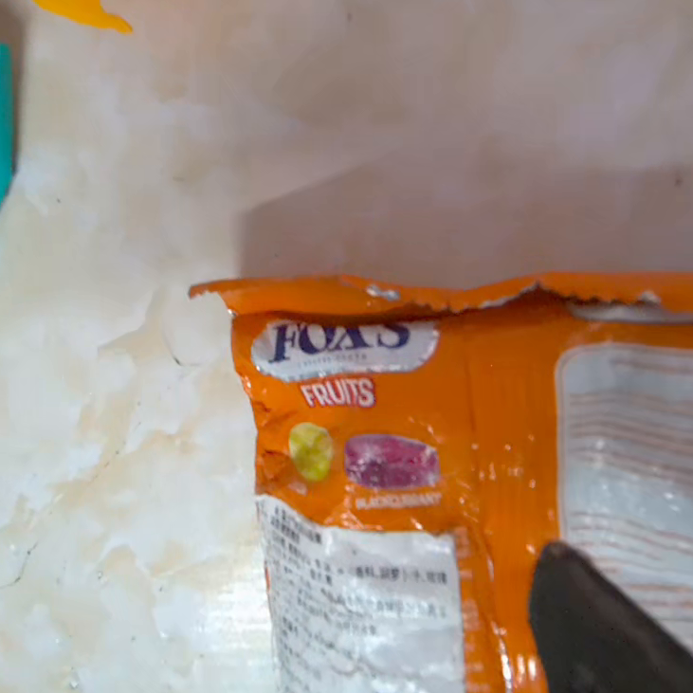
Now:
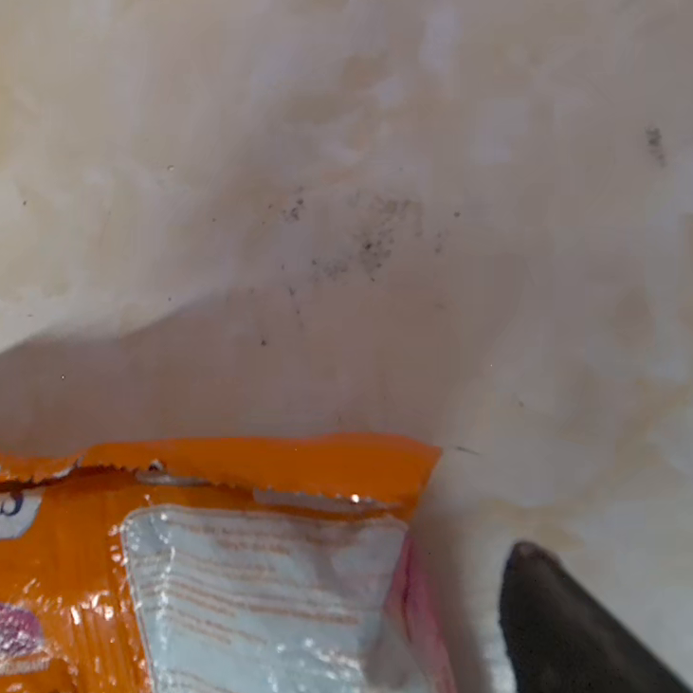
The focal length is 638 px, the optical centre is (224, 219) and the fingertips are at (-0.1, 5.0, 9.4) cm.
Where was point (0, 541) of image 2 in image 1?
[386, 373]
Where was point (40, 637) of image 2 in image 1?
[434, 472]
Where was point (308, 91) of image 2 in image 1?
out of view
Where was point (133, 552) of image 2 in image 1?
[566, 390]
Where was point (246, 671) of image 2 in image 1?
out of view
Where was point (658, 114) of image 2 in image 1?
out of view
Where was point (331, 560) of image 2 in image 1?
out of view
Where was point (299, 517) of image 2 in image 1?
out of view
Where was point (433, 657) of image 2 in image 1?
out of view
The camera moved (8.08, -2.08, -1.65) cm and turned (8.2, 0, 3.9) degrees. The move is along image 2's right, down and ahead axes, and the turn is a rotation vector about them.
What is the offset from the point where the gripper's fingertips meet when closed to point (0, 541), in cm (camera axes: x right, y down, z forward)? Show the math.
In image 1: (386, 373)
Lens distortion: small
With the camera's turn undone = (386, 373) rotated by (-8.2, 0, -3.9) degrees = (407, 462)
Shift in x = 407 − 0 = 407 px
Pixels from centre = 407 − 224 = 183 px
Depth = (focal length × move right − pixels from centre × move ahead) ÷ shift = (638 × 8.08 − 183 × (-1.65)) ÷ 407 = (5155.04 − (-301.95)) ÷ 407 = 5456.99 ÷ 407 = 13.4 cm
Right of the camera ≈ -4.7 cm
Down from the camera ≈ 6.4 cm
Offset = (right, down, depth) − fingertips = (-4.7, 6.4, 13.4) − (-0.1, 5.0, 9.4) = (-4.6, 1.4, 4.0) cm
Is that point where the fingertips would close? no
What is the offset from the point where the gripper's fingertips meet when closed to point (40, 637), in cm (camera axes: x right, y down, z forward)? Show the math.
In image 1: (434, 472)
Lens distortion: small
With the camera's turn undone = (434, 472) rotated by (-8.2, 0, -3.9) degrees = (470, 568)
Shift in x = 470 − 40 = 430 px
Pixels from centre = 470 − 224 = 246 px
Depth = (focal length × move right − pixels from centre × move ahead) ÷ shift = (638 × 8.08 − 246 × (-1.65)) ÷ 430 = (5155.04 − (-405.9)) ÷ 430 = 5560.94 ÷ 430 = 12.9 cm
Right of the camera ≈ -3.8 cm
Down from the camera ≈ 7.9 cm
Offset = (right, down, depth) − fingertips = (-3.8, 7.9, 12.9) − (-0.1, 5.0, 9.4) = (-3.7, 2.9, 3.5) cm
Is that point where the fingertips would close? no
